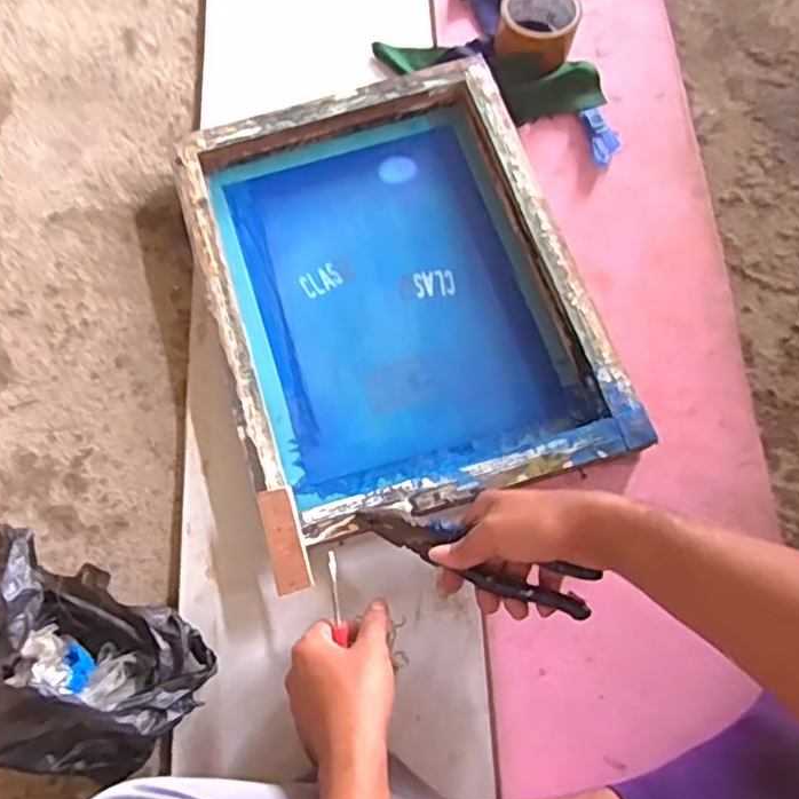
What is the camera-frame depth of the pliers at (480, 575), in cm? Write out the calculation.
Edge pixels: (358, 524), (583, 600)
Actual size across the view ≈ 19.2 cm
Apparent size = √((583 - 358)² + (600 - 524)²) = 237 px
Focal length ≈ 700 px
Depth = focal length · actual size / apparent size = 700 · 19.2 / 237 = 56.7 cm
